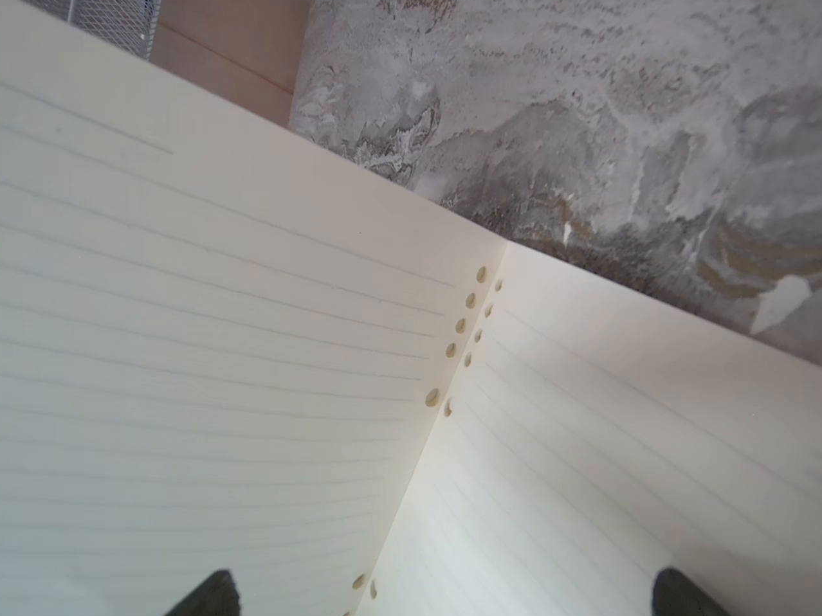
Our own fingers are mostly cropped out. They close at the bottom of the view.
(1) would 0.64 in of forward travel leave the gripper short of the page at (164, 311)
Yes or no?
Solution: yes
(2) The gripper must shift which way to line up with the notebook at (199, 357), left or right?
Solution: left
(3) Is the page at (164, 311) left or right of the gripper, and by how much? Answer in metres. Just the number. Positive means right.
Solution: -0.072
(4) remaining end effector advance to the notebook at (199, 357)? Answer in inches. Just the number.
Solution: 1.5
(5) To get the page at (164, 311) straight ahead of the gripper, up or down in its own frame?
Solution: up
